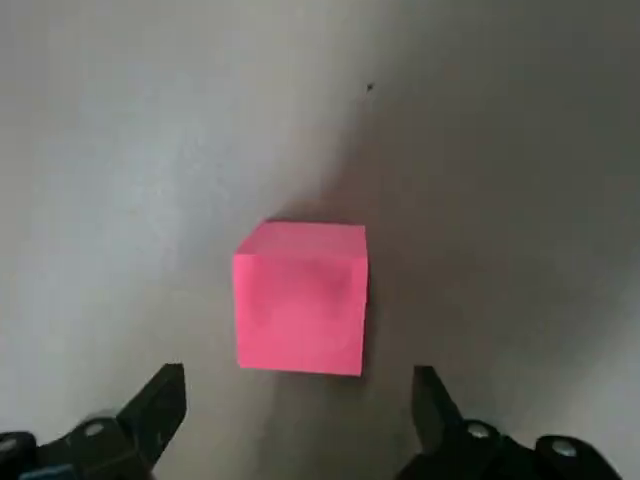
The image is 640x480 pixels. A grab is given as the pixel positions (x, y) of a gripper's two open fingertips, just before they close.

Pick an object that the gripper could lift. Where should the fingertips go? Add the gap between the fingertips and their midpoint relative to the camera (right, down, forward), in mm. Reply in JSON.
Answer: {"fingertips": [[231, 286], [383, 294]], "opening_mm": 80, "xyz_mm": [-8, 23, 202]}

